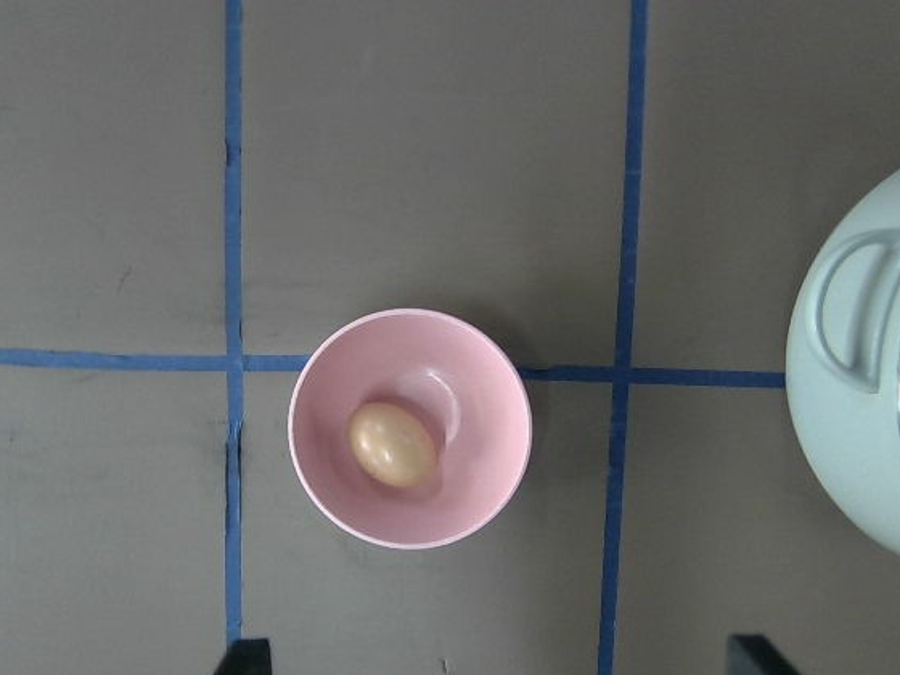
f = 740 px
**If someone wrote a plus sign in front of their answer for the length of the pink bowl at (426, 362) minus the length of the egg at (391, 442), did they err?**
no

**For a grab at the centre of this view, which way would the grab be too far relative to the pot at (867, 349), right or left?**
left

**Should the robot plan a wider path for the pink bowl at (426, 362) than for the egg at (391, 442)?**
yes

